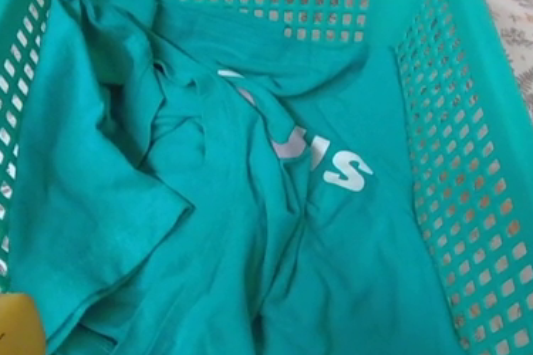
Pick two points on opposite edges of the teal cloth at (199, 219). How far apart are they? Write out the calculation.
Actual span ~ 21.4 cm
Endpoints: (10, 219), (412, 219)
Span in the image = 412 - 10 = 402 px
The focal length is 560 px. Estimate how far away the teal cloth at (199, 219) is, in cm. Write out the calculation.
Depth = focal length * actual span / span in the image = 560 * 21.4 / 402 = 29.8 cm
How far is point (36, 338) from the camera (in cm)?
9.2
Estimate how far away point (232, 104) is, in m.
0.320
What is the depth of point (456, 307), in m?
0.275
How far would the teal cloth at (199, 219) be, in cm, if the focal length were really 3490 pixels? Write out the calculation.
Depth = focal length * actual span / span in the image = 3490 * 21.4 / 402 = 185.8 cm
